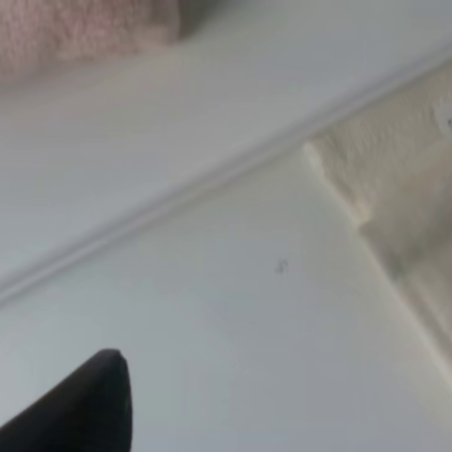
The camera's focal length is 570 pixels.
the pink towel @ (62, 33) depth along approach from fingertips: 0.056 m
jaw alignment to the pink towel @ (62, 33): left by 0.063 m and up by 0.064 m
